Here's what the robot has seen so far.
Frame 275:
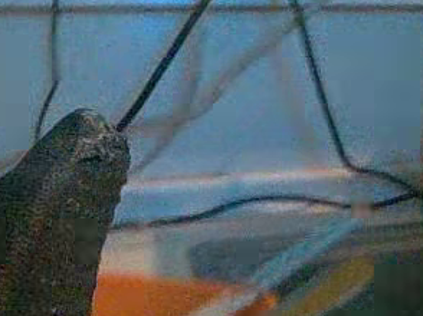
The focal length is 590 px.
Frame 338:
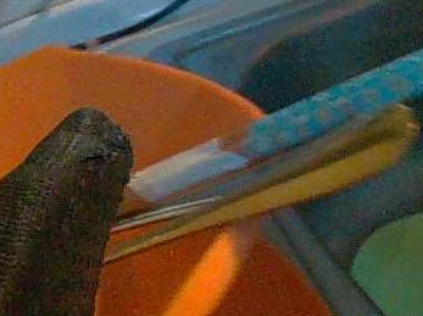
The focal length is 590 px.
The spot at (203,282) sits 14.0 cm from the camera.
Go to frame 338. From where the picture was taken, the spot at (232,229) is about 15.2 cm away.
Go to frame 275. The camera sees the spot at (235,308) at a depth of 27.5 cm.
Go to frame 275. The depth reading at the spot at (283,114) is 54.4 cm.
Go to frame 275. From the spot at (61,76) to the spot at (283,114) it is 20.3 cm.
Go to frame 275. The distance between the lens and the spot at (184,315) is 30.2 cm.
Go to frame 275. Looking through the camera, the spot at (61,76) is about 49.3 cm away.
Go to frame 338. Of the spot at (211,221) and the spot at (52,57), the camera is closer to the spot at (211,221).
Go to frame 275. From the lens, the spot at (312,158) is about 56.4 cm away.
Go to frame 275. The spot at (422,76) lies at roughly 55.5 cm from the camera.
